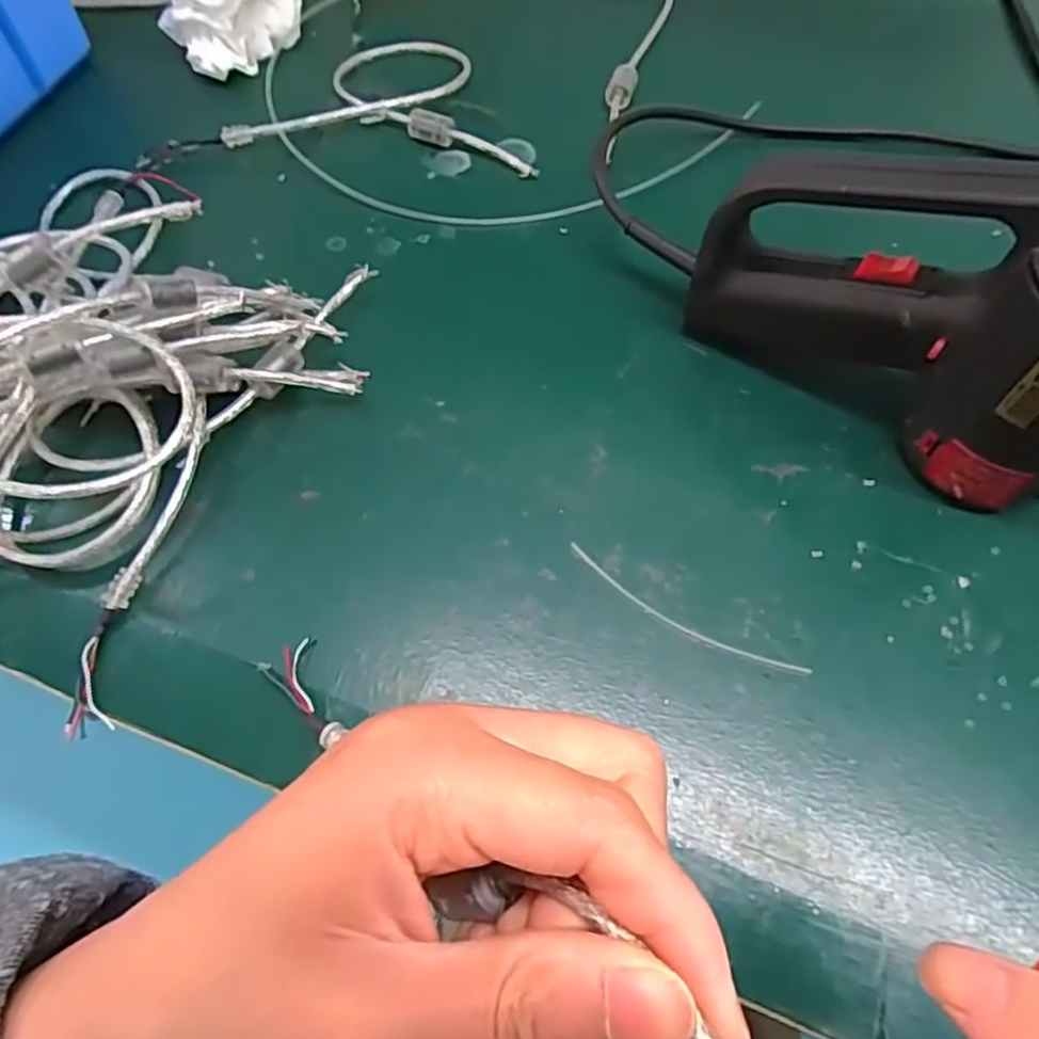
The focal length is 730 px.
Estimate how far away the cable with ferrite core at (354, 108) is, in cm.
44.9
